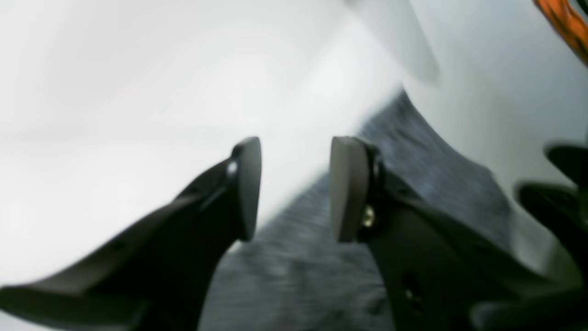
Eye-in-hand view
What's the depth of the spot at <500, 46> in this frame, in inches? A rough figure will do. Maybe 18 in.
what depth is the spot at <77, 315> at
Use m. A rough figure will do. The spot at <77, 315> sits about 0.04 m away.
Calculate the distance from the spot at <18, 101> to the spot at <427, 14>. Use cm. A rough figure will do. The distance is about 51 cm.
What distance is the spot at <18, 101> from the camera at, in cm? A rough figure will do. I'd say 18 cm.
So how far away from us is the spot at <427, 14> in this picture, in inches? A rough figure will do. 16 in, roughly.
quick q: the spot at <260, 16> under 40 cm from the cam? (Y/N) Y
